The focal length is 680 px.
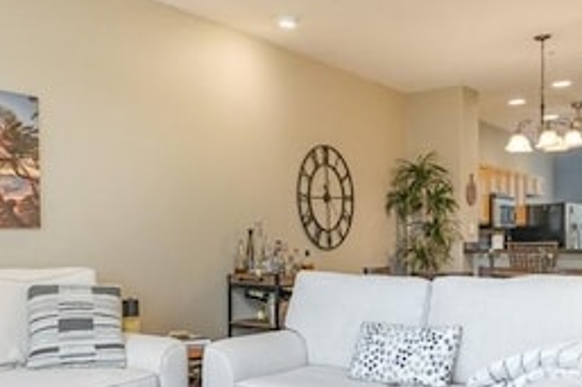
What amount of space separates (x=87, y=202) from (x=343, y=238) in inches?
117

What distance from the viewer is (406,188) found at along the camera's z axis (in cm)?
699

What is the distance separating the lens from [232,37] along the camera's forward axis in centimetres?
511

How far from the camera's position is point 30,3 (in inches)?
144

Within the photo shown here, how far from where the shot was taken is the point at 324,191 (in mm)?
6105

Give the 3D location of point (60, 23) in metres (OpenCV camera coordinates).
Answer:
(-1.32, -0.96, 3.81)

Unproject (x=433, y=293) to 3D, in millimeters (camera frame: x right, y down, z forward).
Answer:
(667, 492, 3415)

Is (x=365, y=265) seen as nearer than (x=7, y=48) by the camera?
No

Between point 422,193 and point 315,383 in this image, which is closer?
point 315,383

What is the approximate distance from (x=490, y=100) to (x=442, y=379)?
5551 mm

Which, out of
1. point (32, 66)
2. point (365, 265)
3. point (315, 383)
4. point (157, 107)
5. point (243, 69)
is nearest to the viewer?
point (315, 383)

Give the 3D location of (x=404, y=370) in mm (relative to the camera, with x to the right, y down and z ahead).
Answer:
(482, 782, 3048)

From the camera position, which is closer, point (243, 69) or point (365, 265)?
point (243, 69)

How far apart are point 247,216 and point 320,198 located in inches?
41.5

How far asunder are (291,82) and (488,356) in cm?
320

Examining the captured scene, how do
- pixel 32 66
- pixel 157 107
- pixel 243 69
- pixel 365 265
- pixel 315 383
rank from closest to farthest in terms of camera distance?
pixel 315 383
pixel 32 66
pixel 157 107
pixel 243 69
pixel 365 265

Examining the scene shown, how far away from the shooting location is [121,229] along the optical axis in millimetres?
4103

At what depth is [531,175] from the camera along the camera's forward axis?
1127cm

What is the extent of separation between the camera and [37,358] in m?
2.97

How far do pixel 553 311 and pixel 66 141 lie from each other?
2.61 m

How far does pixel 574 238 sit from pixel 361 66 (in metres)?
6.87

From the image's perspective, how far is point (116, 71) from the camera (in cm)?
414

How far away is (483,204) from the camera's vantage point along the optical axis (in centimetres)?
889
